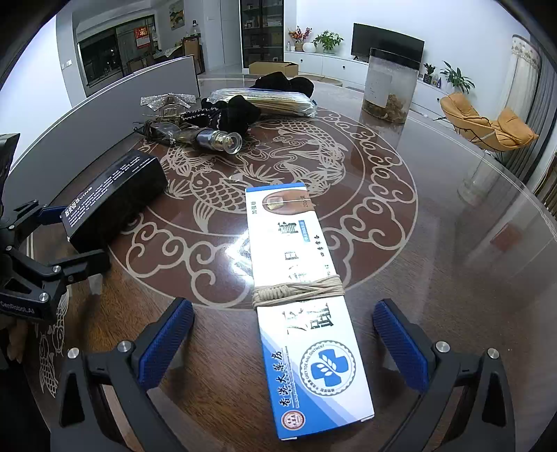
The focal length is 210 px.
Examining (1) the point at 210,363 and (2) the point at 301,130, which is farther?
(2) the point at 301,130

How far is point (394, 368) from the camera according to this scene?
0.318 ft

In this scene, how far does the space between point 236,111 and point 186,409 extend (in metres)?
0.267

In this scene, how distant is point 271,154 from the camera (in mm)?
219

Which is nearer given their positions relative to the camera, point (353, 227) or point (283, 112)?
point (353, 227)

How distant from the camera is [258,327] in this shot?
0.117m

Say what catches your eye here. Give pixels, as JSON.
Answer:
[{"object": "clear jar", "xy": [389, 83]}]

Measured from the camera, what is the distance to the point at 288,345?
8.9 centimetres

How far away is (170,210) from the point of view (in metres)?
0.173

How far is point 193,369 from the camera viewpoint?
10.0 cm

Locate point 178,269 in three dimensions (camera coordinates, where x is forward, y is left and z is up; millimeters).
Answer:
(139, 73, -22)

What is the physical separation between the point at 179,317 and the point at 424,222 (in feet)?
0.662

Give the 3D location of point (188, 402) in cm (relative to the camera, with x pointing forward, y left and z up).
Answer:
(8.6, 5.3, -9.4)

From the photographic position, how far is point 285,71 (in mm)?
2263

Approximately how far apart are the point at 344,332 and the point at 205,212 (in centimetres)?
13.8

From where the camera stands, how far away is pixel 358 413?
0.067 meters

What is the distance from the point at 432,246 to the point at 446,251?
0.016 metres

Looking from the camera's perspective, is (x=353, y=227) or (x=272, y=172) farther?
(x=272, y=172)
